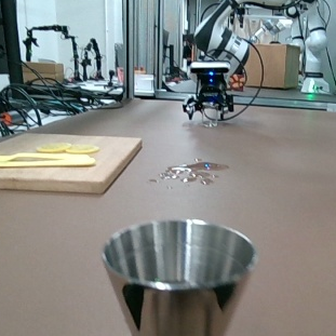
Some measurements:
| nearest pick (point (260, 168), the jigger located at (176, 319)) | The jigger located at (176, 319). |
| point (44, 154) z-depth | 65.7 cm. |
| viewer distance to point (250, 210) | 50.6 cm. |
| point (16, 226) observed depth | 44.6 cm. |
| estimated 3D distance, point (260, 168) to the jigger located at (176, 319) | 63.4 cm. |
